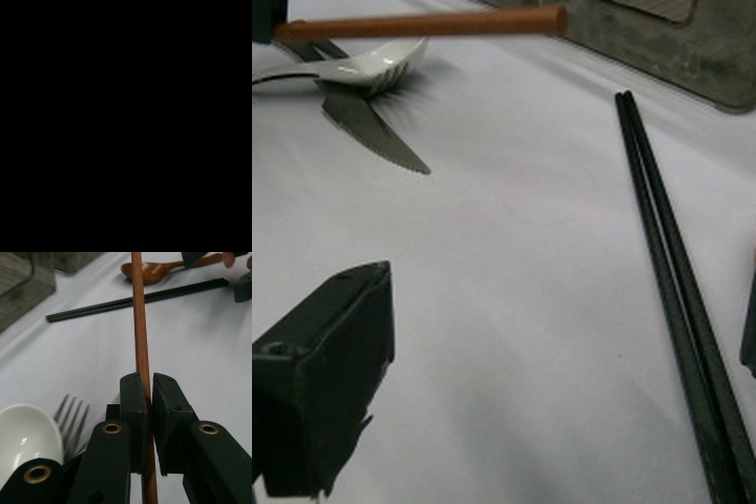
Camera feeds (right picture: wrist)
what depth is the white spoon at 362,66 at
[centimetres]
26.0 centimetres
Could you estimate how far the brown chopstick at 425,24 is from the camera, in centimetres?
13.1 centimetres
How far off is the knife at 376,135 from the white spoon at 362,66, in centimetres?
5.5 centimetres
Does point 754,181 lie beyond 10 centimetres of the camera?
Yes
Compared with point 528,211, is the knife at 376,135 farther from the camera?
Yes
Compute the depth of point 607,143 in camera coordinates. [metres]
0.203 metres
